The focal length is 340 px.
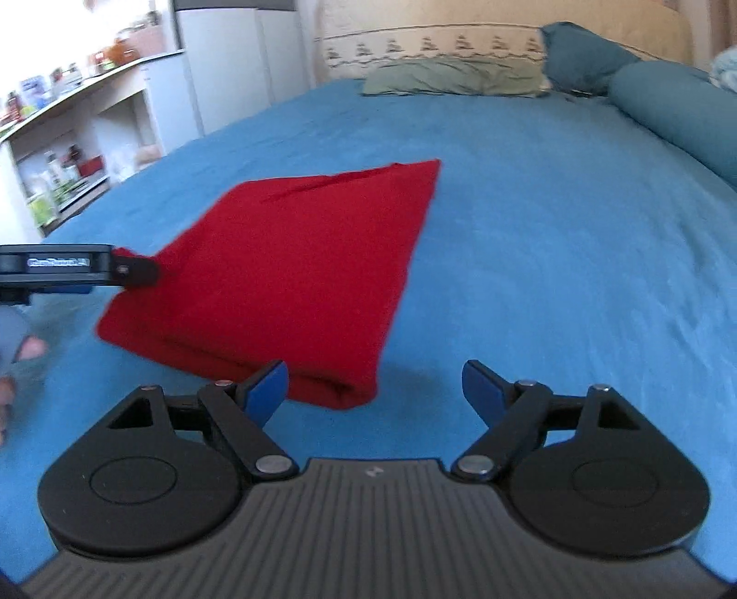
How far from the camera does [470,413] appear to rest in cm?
14.9

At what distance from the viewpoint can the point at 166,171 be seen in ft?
1.705

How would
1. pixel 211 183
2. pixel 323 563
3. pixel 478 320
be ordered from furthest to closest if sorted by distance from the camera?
pixel 211 183 → pixel 478 320 → pixel 323 563

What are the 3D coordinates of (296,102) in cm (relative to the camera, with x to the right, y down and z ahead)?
(-26.0, -63.4, 99.2)

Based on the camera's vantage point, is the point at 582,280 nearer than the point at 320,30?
Yes

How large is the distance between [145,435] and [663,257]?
1.190 ft

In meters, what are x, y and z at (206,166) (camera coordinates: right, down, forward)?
(-0.296, -0.222, 0.521)

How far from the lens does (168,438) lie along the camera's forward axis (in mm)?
58

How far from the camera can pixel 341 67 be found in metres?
1.318

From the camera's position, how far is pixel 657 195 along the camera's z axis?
323mm

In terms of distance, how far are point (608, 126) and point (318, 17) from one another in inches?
54.38

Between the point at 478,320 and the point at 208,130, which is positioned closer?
the point at 478,320

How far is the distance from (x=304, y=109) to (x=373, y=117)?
0.277 metres

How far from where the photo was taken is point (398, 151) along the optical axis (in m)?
0.474

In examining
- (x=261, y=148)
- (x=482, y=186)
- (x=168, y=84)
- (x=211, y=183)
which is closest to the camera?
(x=482, y=186)

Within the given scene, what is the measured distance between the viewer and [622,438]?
55 mm

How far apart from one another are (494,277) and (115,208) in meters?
0.553

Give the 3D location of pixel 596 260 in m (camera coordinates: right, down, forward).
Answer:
(0.180, -0.025, 0.232)

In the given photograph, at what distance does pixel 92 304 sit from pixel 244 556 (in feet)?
1.097

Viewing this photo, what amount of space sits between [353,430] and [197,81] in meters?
1.105

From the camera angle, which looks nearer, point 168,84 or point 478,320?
point 478,320

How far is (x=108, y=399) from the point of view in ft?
0.538

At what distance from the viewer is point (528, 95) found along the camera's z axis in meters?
0.841
